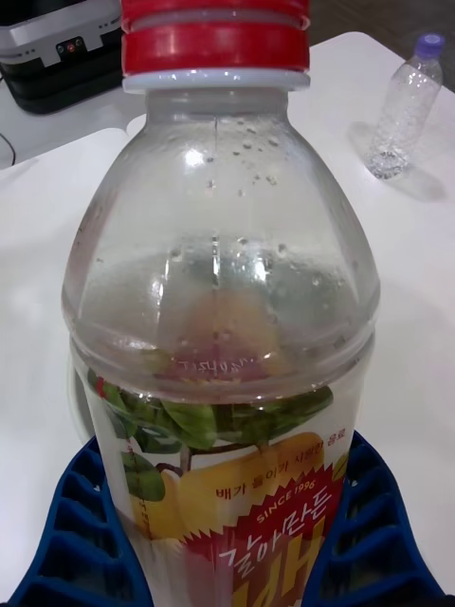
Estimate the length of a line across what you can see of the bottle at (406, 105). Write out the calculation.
Actual span ~ 6.5 cm
Endpoints: (386, 97), (427, 114)
Span in the image = sqrt((427 - 386)**2 + (114 - 97)**2) = 44 px
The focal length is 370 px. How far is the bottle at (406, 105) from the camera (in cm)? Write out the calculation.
Distance = focal length * actual span / span in the image = 370 * 6.5 / 44 = 54.7 cm
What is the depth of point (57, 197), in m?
0.659
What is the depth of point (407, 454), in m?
0.434
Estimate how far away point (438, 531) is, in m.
0.395
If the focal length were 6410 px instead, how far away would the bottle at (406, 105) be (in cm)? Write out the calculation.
Distance = focal length * actual span / span in the image = 6410 * 6.5 / 44 = 946.9 cm
